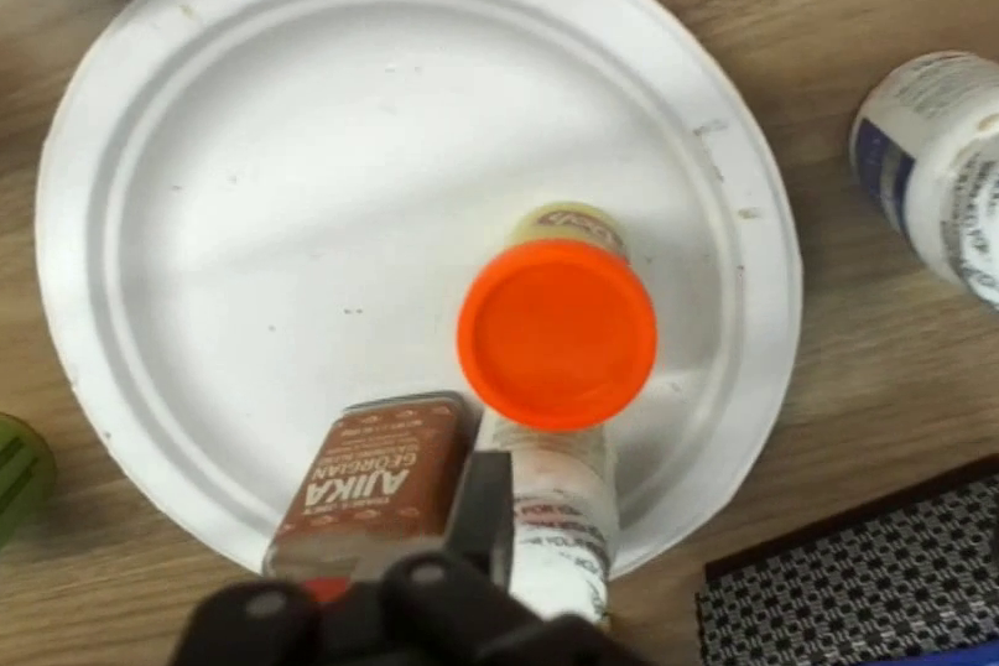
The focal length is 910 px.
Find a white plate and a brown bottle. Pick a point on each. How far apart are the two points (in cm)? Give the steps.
White plate: at (388, 73), depth ~ 24.8 cm
Brown bottle: at (376, 492), depth ~ 24.2 cm
Offset in the image plane ~ 11.4 cm
Depth offset = 24.8 - 24.2 = 0.6 cm
Straight-line distance = sqrt(offset in the image plane**2 + depth offset**2) = sqrt(11.4**2 + 0.6**2) = 11.4 cm
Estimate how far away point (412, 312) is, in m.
0.283
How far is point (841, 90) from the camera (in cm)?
25.1
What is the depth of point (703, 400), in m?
0.280
